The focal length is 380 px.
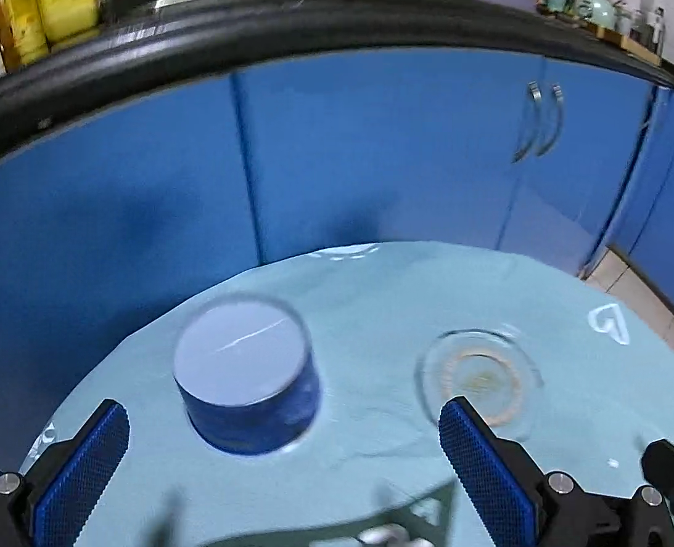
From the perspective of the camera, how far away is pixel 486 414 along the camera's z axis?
8.00 inches

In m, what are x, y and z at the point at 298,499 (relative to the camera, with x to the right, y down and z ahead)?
(-0.016, 0.113, 0.166)

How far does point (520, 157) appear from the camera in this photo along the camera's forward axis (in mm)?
435

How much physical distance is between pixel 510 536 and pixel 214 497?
154 millimetres

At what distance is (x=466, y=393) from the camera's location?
0.701 feet

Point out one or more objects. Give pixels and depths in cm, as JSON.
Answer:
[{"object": "light blue round table", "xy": [377, 306], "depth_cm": 26.4}, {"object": "blue paper cup", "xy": [246, 383], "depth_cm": 16.0}]

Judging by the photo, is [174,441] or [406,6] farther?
[406,6]

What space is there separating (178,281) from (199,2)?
0.664 ft

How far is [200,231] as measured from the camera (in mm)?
251

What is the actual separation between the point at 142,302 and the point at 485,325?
0.819ft

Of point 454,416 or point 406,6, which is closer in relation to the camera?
point 454,416

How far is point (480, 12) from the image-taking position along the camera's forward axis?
0.282 m

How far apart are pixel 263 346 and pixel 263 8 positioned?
201 mm

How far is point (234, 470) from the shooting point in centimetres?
17.5

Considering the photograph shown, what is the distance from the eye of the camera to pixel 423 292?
0.904 ft

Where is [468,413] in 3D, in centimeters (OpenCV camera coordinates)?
(3.9, 3.9, 9.9)

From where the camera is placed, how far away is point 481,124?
1.151ft

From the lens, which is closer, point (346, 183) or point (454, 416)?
point (454, 416)
